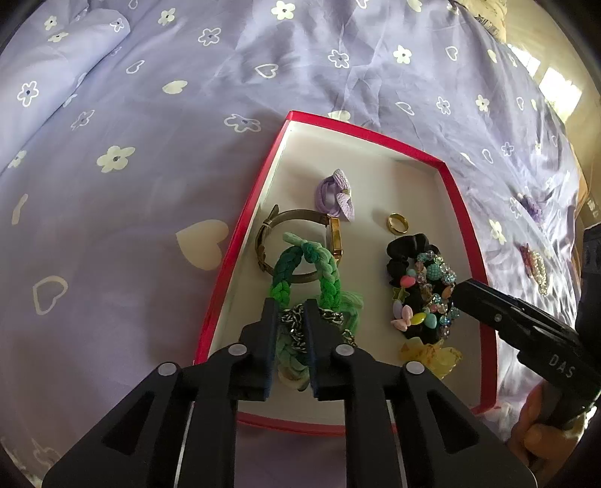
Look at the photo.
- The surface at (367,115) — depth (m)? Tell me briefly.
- The depth of the surface at (367,115) is 0.297m.
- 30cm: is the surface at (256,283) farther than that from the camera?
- No.
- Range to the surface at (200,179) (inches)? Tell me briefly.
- The surface at (200,179) lies at roughly 7.1in from the camera.
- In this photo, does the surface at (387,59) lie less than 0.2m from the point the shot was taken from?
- No.
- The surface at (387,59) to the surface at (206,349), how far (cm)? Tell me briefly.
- Measured point to point, the surface at (387,59) and the surface at (206,349) are 51.4cm apart.
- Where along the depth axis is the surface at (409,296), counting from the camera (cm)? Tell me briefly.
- In this image, the depth of the surface at (409,296) is roughly 14.3cm.
